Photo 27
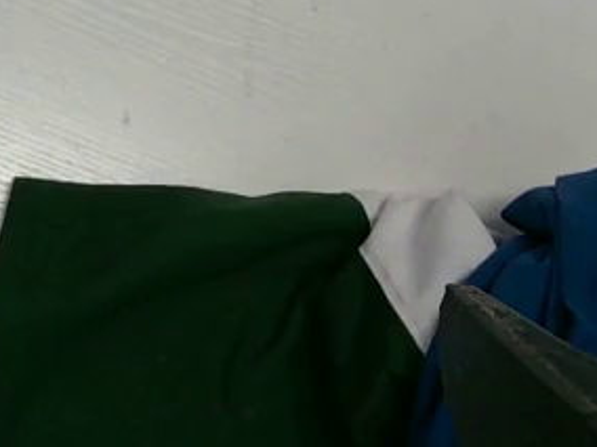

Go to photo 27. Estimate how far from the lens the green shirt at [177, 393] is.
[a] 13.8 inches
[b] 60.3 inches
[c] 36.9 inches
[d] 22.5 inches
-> a
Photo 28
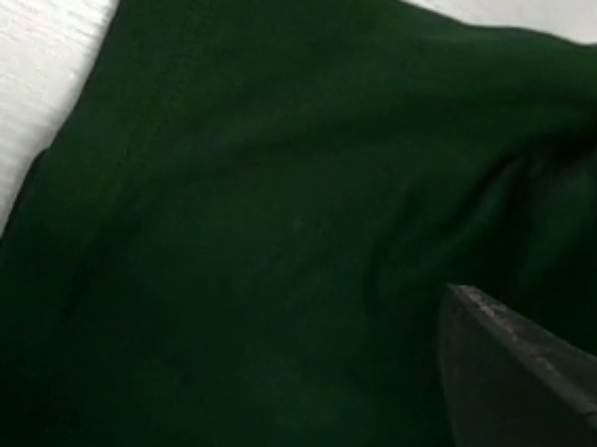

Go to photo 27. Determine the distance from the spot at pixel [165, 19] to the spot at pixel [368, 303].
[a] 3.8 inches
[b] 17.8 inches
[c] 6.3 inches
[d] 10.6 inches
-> c
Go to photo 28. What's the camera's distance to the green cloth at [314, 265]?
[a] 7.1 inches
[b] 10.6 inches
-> b
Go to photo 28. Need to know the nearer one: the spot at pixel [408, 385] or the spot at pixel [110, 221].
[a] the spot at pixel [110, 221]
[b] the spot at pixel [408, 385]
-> a
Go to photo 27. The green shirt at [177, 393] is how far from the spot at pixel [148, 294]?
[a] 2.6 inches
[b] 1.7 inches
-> b
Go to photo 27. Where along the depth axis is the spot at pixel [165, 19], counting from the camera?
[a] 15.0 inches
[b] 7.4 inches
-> a
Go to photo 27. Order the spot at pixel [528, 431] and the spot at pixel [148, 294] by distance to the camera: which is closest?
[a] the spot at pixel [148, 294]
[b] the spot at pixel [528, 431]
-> b
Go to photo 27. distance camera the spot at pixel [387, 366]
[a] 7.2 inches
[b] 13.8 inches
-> b
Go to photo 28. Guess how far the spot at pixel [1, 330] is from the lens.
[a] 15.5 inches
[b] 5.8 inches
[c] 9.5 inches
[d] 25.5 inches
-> c
